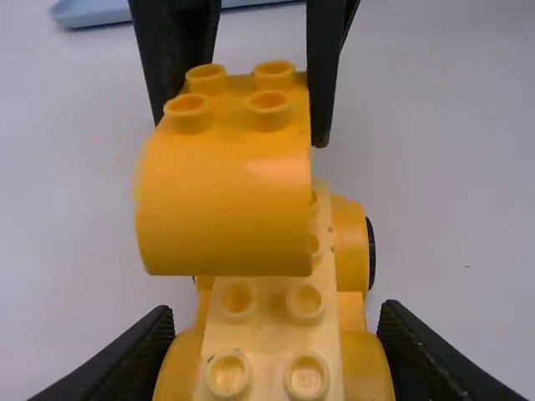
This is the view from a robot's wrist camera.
Query: how do i move the hand so it points straight at the curved yellow block at [223, 205], left/right and up/down
Round it. Reply in plain English.
Result: It needs 1cm to the left and 5cm up.
